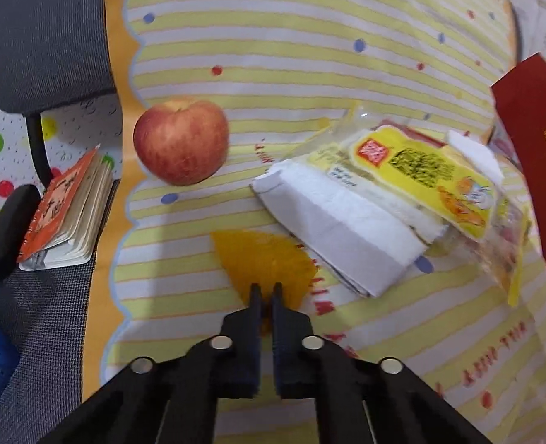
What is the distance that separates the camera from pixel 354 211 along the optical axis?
0.162m

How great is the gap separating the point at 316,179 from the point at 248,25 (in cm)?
14.5

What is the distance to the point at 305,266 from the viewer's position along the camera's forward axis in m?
0.140

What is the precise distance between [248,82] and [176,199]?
123 millimetres

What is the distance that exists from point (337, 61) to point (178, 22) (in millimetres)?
151

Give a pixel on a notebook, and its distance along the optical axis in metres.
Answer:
(68,212), 0.134 metres

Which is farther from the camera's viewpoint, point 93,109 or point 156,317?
point 93,109

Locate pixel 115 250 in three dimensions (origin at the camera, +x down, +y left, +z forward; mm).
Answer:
(19, 109, 152)

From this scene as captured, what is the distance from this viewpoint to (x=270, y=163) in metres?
0.221

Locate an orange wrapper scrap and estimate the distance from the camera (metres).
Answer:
[263, 262], 0.141 metres

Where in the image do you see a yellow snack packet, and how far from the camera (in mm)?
(424, 171), 171 mm

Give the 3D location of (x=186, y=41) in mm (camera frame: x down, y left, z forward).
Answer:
(-153, 71, 167)

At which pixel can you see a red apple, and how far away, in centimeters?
[182, 142], 16.3 centimeters

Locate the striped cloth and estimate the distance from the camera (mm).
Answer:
(304, 30), 179 mm

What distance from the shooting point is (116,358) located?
0.103 meters

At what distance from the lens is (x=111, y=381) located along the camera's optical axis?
0.053 meters

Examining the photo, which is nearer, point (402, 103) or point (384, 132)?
point (384, 132)

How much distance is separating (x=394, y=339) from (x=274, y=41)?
0.236 meters

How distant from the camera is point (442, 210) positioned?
14.8cm

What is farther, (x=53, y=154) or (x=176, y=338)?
(x=53, y=154)

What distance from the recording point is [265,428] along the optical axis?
0.085 m

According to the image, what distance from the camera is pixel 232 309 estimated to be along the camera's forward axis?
12.8cm
